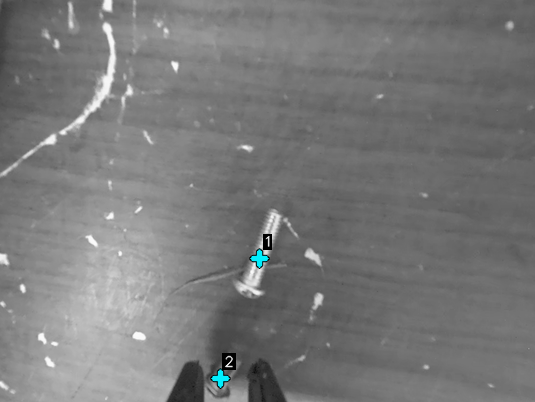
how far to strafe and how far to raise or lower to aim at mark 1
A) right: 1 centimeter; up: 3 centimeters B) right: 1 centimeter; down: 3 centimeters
A
